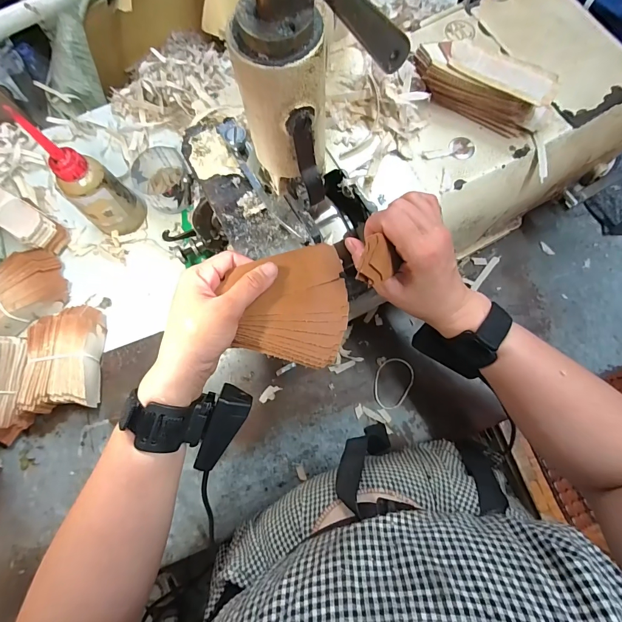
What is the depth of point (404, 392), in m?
0.425
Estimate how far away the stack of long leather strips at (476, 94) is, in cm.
33.4
